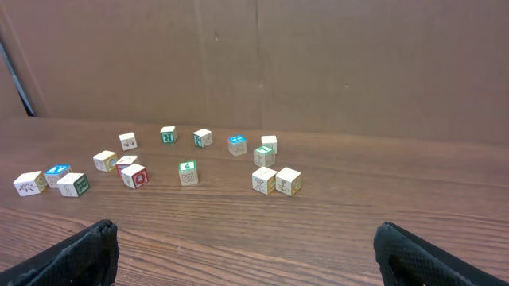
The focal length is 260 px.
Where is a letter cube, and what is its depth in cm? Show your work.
Position in the image: (73, 183)
Endpoints: (73, 173), (73, 196)
Span in the image = 196 - 173 = 23 px
Actual span ≈ 3.8 cm
Distance = focal length × actual span / span in the image = 260 × 3.8 / 23 = 43.0 cm
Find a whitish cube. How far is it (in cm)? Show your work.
Position in the image: (264, 175)
Endpoints: (263, 192), (264, 167)
Span in the image = √((264 - 263)² + (192 - 167)²) = 25 px
Actual span ≈ 4.1 cm
Distance = focal length × actual span / span in the image = 260 × 4.1 / 25 = 42.6 cm
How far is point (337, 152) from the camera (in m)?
0.520
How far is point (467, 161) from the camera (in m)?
0.464
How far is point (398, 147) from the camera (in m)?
0.523
